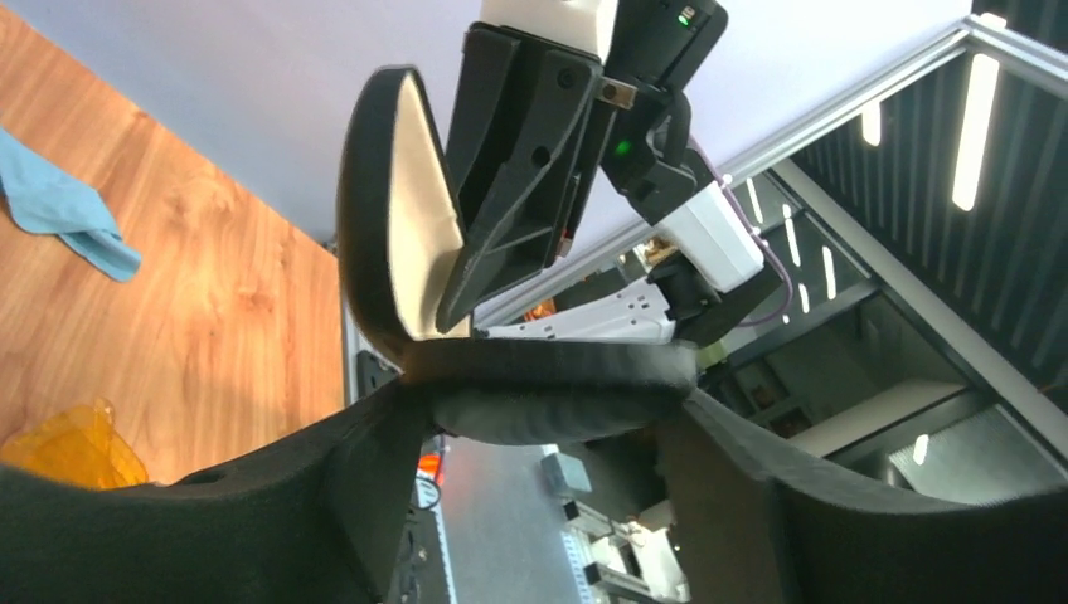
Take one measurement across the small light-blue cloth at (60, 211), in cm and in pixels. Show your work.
Real size ~ 4.4 cm
Endpoints: (46, 233), (80, 182)
Size in the image = sqrt((80 - 46)**2 + (233 - 182)**2) = 61 px
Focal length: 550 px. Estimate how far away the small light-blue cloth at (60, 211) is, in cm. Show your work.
Distance = focal length * real size / size in the image = 550 * 4.4 / 61 = 39.7 cm
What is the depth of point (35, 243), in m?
0.35
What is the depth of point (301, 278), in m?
0.61
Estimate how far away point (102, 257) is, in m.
0.39
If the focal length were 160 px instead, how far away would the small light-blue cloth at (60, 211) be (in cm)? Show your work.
Distance = focal length * real size / size in the image = 160 * 4.4 / 61 = 11.5 cm
